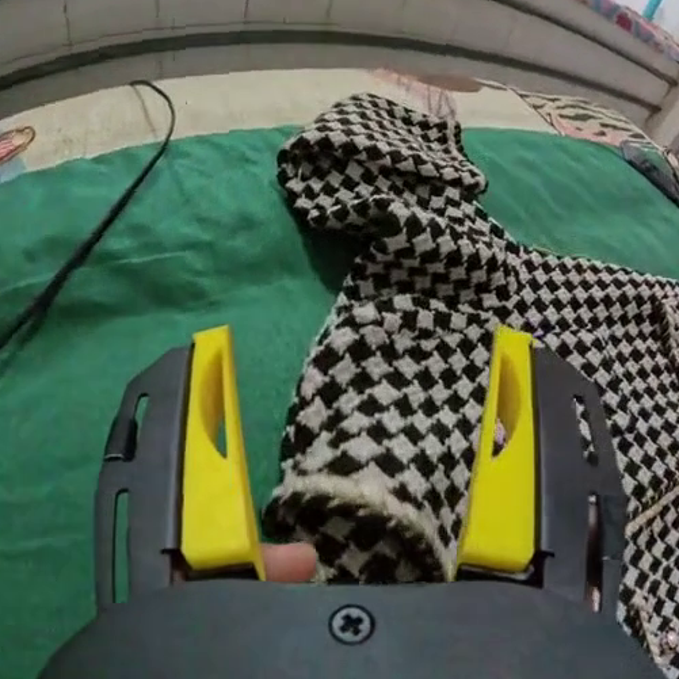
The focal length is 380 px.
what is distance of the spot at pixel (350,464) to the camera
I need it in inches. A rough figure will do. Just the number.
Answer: 8
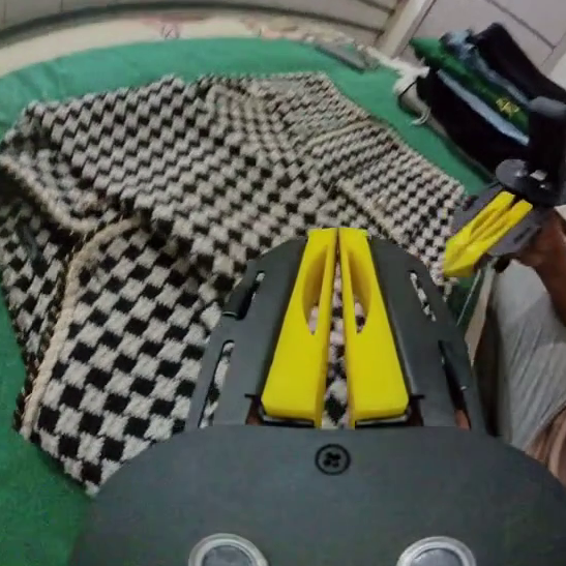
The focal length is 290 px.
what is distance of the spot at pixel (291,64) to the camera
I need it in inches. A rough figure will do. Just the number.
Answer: 22
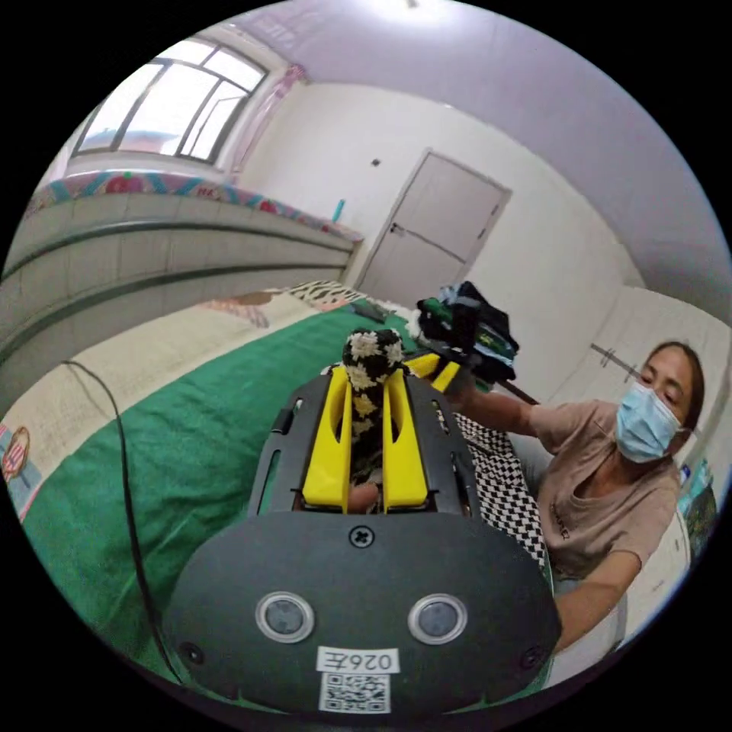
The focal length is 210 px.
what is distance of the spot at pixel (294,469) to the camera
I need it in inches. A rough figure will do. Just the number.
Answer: 3
